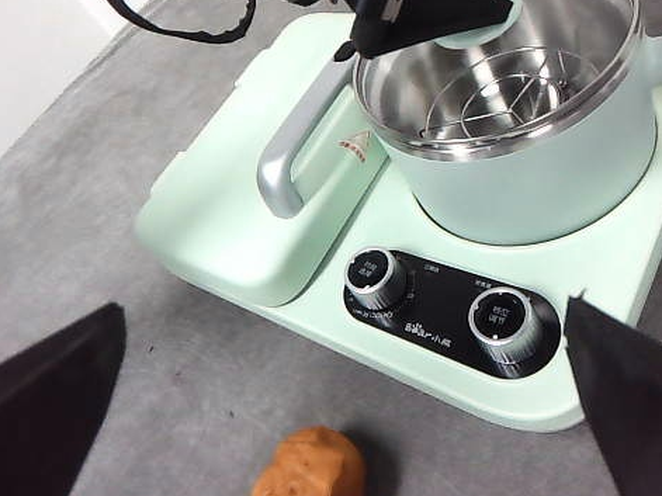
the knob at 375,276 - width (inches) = 1.3
